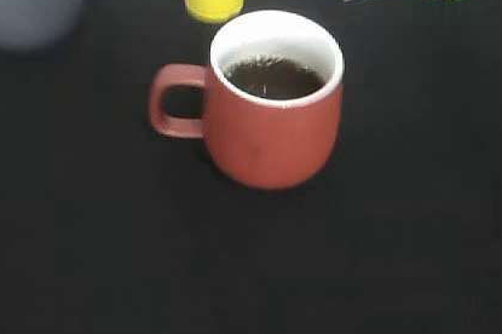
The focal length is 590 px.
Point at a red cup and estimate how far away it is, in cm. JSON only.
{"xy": [266, 143], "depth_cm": 34.9}
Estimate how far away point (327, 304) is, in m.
0.35
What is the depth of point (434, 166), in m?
0.41
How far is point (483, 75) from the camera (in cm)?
47.0
